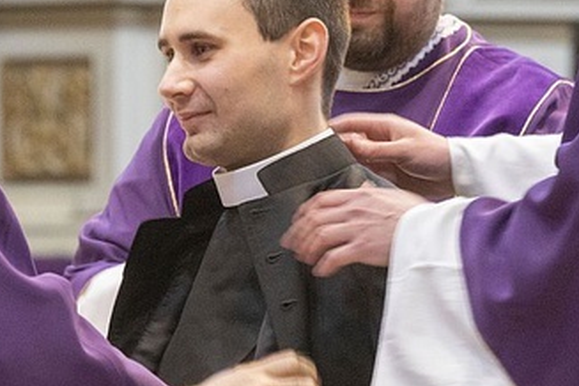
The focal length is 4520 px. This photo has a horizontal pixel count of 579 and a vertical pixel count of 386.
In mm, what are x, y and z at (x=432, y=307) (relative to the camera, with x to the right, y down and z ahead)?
(185, 147, 5834)

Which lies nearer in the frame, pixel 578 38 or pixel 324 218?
pixel 324 218

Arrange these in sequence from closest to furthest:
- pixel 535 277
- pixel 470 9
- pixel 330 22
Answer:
pixel 535 277, pixel 330 22, pixel 470 9

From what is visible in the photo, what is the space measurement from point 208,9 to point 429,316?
0.90m

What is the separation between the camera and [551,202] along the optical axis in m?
5.67

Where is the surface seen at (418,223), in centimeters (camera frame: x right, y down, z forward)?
(17, 4, 595)

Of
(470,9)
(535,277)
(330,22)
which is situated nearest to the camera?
(535,277)

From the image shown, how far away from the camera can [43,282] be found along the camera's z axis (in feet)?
18.8

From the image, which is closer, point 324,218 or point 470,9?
point 324,218

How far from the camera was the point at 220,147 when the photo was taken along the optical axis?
21.4ft

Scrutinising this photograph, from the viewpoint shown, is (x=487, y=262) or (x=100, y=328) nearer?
(x=487, y=262)

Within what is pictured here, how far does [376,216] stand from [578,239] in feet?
1.67

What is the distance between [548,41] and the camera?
1582 centimetres

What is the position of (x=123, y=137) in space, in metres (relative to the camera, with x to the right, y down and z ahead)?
(-0.57, -0.19, 15.55)

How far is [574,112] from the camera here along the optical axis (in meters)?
5.84

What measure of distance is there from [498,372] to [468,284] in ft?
0.47

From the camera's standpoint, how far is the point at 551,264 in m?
5.61

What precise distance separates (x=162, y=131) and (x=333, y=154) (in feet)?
4.08

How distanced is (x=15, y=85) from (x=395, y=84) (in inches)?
327

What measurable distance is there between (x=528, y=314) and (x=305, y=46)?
3.42 ft

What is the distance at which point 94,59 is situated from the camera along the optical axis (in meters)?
15.7

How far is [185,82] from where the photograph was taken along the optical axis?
256 inches

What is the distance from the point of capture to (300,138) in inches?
259
